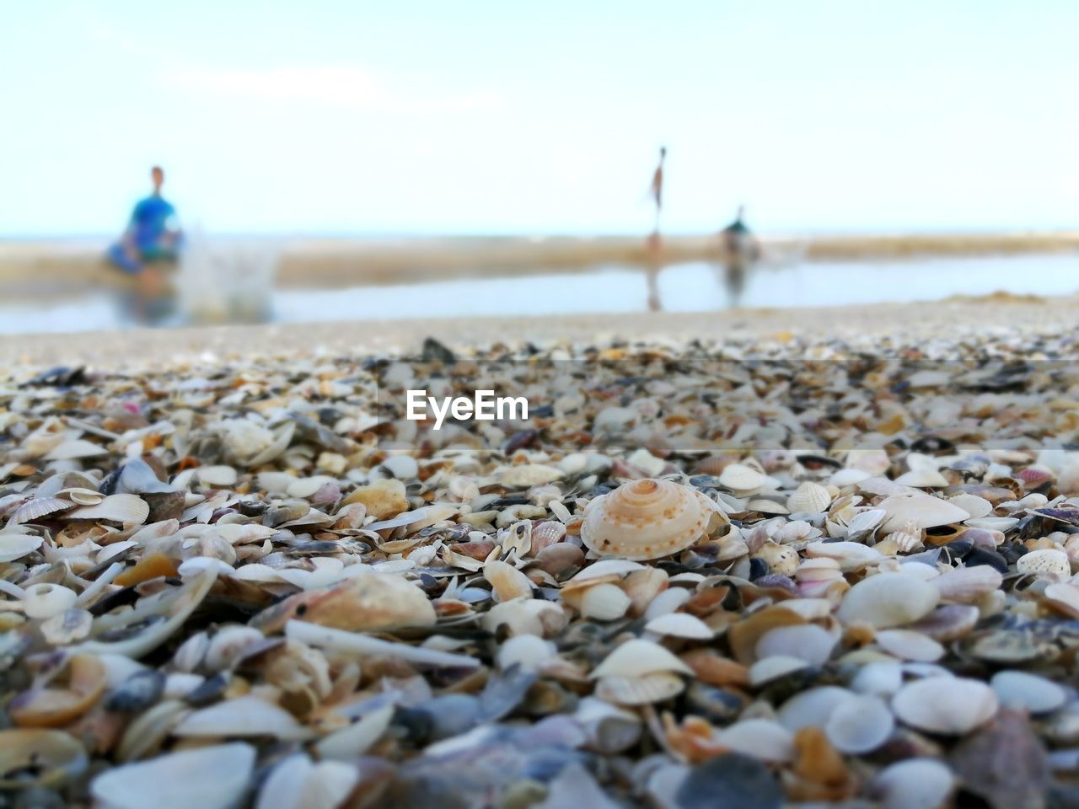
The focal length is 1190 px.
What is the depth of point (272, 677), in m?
0.24
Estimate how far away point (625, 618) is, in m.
0.27
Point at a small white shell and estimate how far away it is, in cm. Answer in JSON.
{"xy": [646, 520], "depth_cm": 29.1}
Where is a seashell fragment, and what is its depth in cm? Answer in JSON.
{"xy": [354, 605], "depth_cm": 25.7}
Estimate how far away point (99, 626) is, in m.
0.26
